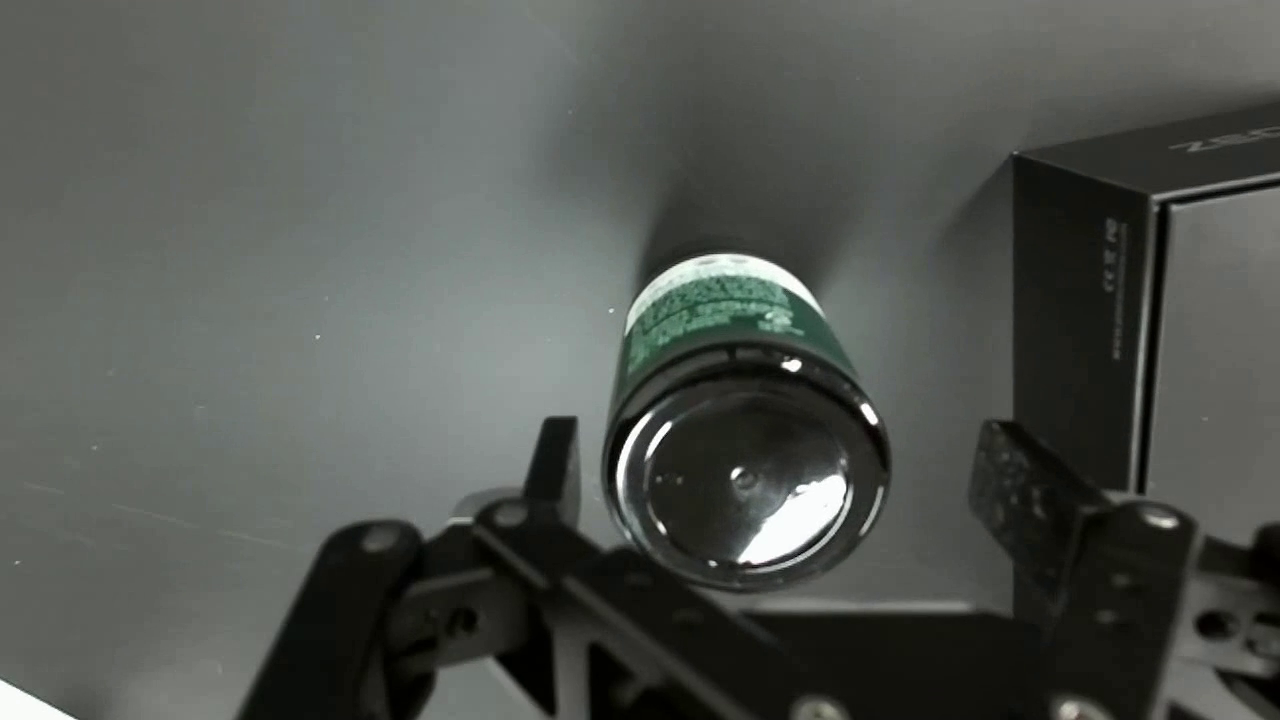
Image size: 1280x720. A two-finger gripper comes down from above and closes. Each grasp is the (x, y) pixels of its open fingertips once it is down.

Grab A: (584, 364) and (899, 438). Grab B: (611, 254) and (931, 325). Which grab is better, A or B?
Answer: A

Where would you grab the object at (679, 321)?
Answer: [[568, 437], [911, 379]]

